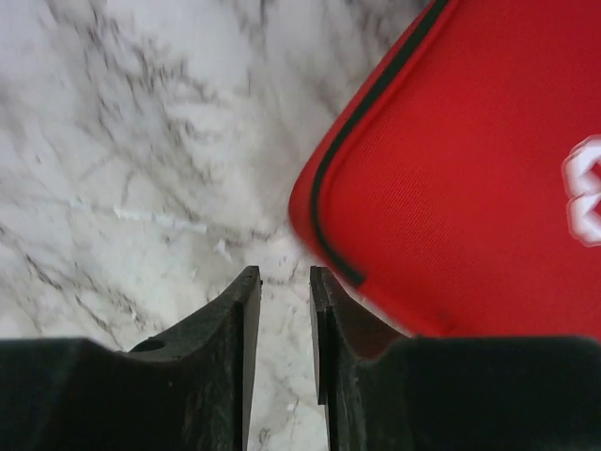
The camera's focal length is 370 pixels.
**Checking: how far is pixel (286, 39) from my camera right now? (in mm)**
256 mm

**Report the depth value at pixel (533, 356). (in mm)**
33 mm

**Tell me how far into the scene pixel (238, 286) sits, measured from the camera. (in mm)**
118 mm

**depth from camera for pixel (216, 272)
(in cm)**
26.2 cm

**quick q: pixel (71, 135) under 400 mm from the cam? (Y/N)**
Y

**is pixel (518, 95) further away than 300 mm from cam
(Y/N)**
N

